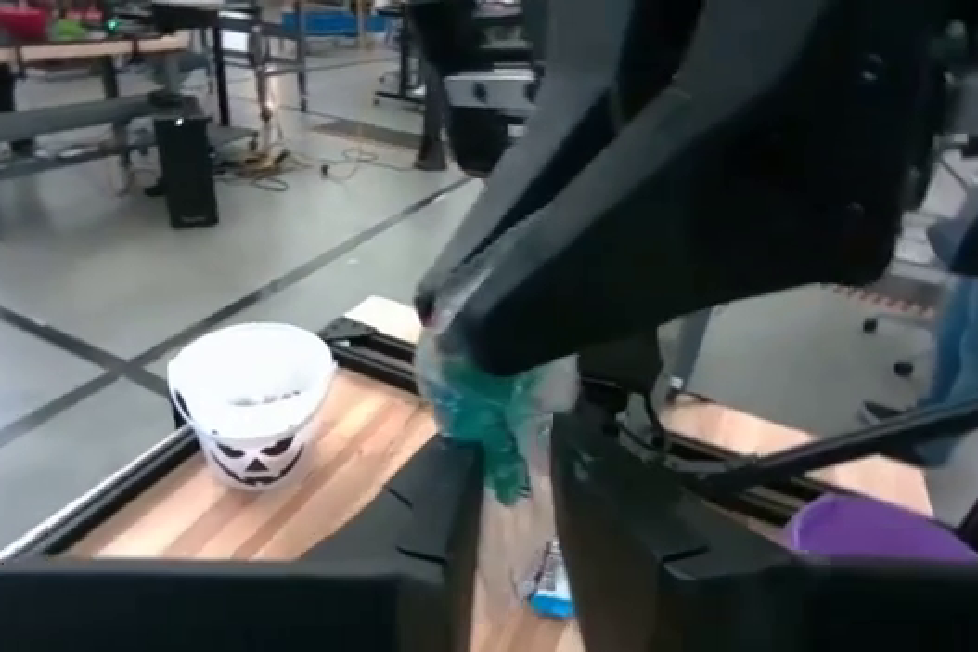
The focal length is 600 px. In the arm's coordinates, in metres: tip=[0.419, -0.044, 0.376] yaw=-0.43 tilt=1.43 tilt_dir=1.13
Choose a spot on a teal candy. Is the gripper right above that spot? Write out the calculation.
Teal candy: pixel (492, 413)
Going straight down, the gripper lands at: (523, 443)
Gap right in the image: about -0.008 m
Gap up in the image: about -0.011 m (as if seen from straight overhead; perspective puts the point's pixel above the landing spot)
Image right, in the arm's axes = (cos(yaw), sin(yaw)) = (cos(-0.43), sin(-0.43)) = (0.909, -0.417)
Image up, in the arm's axes = (-sin(yaw), cos(yaw)) = (0.417, 0.909)
Move = gap right * image right + gap up * image up = -0.008 * (0.909, -0.417) + (-0.011) * (0.417, 0.909) = (-0.012, -0.007) m
New position = tip + move = (0.419, -0.044) + (-0.012, -0.007) = (0.407, -0.051) m
Distance to move = sqrt((-0.012)^2 + (-0.007)^2) = 0.014 m
Lined up (within 0.02 m)? 0.014 < 0.02, so yes
